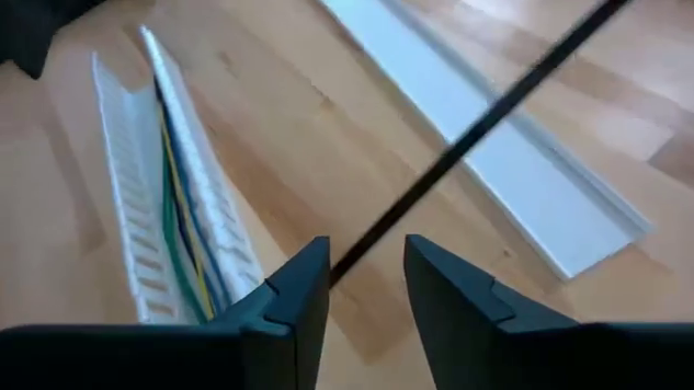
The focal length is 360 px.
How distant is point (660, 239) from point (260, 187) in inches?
8.91

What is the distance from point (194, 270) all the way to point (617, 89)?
11.30 inches

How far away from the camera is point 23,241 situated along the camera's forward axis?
0.254 m

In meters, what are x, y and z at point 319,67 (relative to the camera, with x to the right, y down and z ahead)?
(-0.022, -0.100, 0.279)

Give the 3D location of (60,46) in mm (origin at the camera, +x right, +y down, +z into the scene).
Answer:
(-299, -155, 367)

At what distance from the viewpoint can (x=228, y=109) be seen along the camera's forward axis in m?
0.277

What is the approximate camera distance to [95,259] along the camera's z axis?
0.773ft

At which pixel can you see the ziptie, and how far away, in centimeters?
(490, 118), 22.8 centimeters

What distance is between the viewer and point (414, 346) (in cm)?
17.8

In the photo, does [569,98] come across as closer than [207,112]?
Yes

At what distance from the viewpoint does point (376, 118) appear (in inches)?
9.65

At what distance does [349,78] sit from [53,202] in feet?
0.799

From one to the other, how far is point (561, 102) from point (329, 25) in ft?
0.624

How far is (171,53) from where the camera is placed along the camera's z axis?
1.066ft

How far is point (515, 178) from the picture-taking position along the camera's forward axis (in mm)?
206

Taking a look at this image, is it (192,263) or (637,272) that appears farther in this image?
(192,263)

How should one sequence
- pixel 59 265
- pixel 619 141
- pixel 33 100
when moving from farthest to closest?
pixel 33 100, pixel 59 265, pixel 619 141

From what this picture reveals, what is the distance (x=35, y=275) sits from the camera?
0.238 meters
